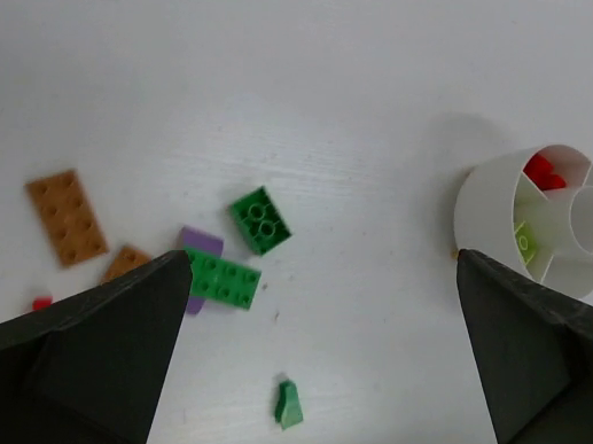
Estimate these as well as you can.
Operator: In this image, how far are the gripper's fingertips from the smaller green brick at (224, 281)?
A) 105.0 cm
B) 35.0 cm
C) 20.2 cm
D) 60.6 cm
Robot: C) 20.2 cm
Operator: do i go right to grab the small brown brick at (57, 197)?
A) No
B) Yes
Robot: A) No
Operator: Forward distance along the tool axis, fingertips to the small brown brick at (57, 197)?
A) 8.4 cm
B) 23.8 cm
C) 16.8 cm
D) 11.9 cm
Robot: D) 11.9 cm
